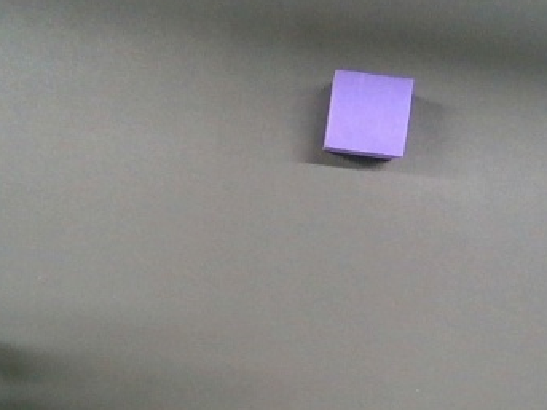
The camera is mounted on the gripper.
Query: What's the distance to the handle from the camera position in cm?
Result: I can't spot any handle.
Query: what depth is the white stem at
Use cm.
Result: I can't tell, because I don't see any white stem.
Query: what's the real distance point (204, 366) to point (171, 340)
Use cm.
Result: 3.8 cm
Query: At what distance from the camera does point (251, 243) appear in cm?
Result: 54.5 cm
